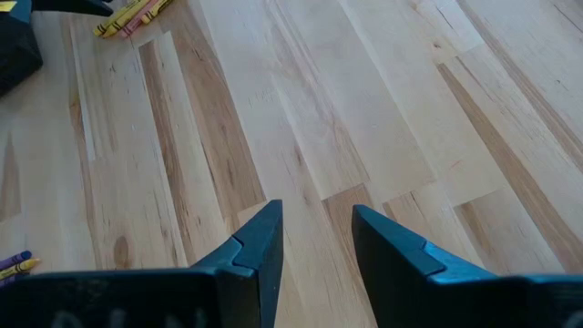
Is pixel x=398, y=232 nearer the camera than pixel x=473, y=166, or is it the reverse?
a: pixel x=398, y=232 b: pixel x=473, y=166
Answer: a: pixel x=398, y=232
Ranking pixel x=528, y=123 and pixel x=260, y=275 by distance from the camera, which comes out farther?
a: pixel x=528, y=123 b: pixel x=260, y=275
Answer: a: pixel x=528, y=123
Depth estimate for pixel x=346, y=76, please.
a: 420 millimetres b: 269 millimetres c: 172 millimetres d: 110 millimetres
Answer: b: 269 millimetres
